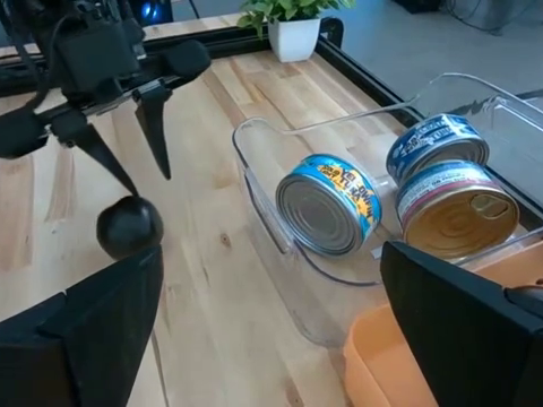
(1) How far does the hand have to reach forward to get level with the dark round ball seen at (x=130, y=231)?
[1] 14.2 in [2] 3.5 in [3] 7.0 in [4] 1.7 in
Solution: [3] 7.0 in
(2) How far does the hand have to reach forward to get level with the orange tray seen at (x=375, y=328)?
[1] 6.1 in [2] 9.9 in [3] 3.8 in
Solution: [3] 3.8 in
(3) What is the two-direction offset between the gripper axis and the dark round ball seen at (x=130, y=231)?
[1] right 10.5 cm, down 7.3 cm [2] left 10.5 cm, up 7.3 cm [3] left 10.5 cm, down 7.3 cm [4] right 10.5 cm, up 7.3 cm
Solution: [3] left 10.5 cm, down 7.3 cm
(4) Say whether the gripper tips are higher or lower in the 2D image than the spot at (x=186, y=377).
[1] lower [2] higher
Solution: [2] higher
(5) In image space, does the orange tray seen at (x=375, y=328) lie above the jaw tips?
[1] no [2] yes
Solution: [1] no
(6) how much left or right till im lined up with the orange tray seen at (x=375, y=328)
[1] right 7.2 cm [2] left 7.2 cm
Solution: [1] right 7.2 cm
